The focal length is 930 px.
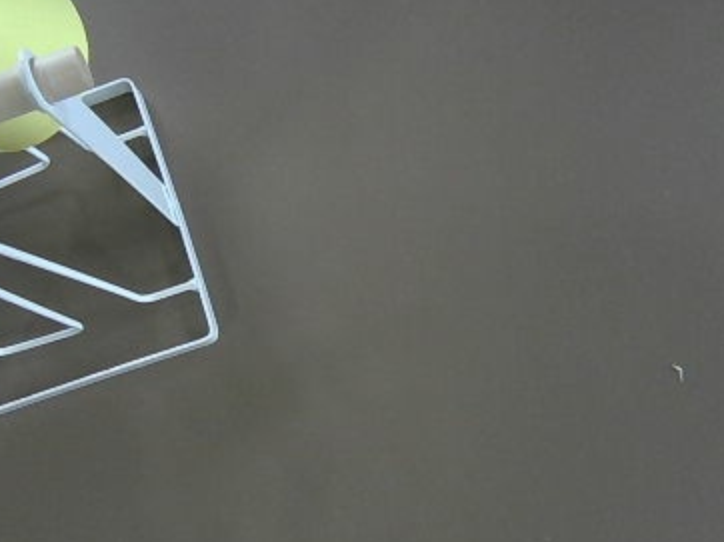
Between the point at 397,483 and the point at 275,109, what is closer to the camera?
the point at 397,483

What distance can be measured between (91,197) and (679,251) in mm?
277

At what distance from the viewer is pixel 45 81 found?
0.268m

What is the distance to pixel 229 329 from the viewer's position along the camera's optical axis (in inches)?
17.04

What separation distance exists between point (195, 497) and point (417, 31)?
0.244 m

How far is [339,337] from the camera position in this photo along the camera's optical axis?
431 mm

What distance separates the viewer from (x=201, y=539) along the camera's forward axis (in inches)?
16.44

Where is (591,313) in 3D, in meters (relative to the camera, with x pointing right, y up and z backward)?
(0.104, -0.019, -0.430)

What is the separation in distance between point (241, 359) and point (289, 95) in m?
0.129

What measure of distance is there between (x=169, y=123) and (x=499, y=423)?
0.211 metres

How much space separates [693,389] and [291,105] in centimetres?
22.8

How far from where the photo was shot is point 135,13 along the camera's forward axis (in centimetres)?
46.0

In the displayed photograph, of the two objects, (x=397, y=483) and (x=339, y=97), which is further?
(x=339, y=97)

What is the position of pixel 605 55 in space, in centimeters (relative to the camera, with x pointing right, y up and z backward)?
(11.5, 10.2, -45.0)

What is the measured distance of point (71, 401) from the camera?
1.408ft

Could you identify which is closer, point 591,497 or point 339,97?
point 591,497

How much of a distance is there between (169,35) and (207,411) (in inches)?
7.28

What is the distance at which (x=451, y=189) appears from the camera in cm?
44.1

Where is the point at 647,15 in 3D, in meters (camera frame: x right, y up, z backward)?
(0.135, 0.121, -0.452)

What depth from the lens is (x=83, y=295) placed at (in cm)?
43.7

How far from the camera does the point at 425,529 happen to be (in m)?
0.416
